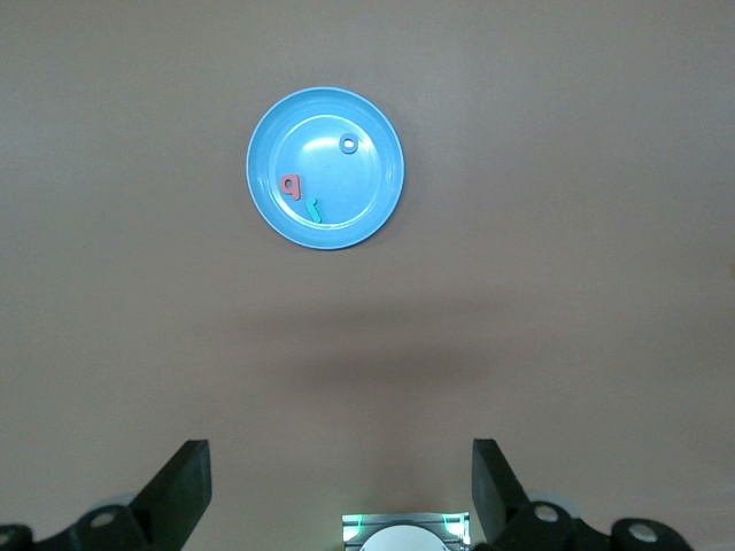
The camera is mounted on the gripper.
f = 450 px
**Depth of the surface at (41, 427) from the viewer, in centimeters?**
About 65.9 centimeters.

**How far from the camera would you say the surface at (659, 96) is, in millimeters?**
About 552 millimeters.

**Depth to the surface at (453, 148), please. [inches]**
About 22.4 inches.

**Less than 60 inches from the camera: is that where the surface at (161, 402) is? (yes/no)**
Yes.

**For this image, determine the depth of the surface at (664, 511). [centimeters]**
About 66.3 centimeters.

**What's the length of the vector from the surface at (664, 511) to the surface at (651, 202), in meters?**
About 0.463 meters.

